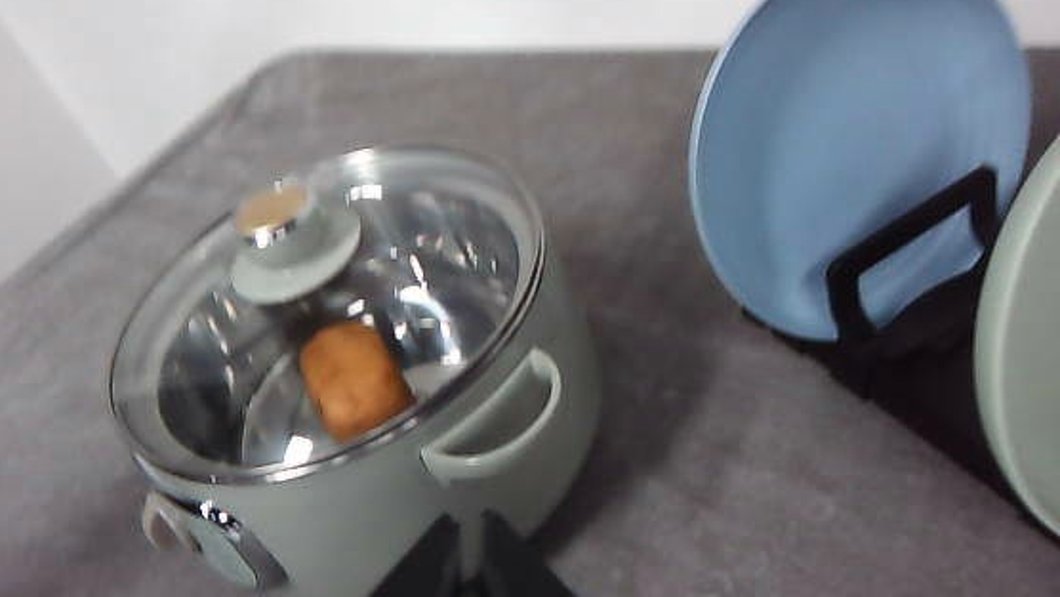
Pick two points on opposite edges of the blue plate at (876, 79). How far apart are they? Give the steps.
Physical size ≈ 19.4 cm
Opposite edges: (701, 241), (1003, 14)
Size in pixels = sqrt((1003 - 701)^2 + (241 - 14)^2) = 378 px
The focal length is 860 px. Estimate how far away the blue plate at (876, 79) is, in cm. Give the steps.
Distance from the camera = focal length * physical size / size in pixels = 860 * 19.4 / 378 = 44.1 cm
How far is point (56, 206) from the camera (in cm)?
154.6
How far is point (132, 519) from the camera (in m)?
0.578
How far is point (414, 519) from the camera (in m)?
0.393
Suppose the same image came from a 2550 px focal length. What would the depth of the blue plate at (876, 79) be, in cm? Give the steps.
Distance from the camera = focal length * physical size / size in pixels = 2550 * 19.4 / 378 = 130.9 cm
